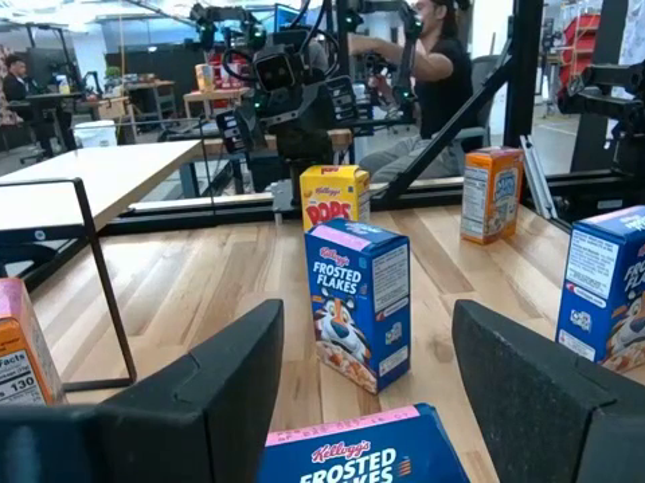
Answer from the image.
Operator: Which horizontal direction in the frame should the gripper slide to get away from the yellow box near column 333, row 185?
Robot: right
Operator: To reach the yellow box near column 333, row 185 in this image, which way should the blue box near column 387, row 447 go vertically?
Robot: up
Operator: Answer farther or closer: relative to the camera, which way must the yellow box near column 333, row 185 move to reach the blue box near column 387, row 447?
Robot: closer
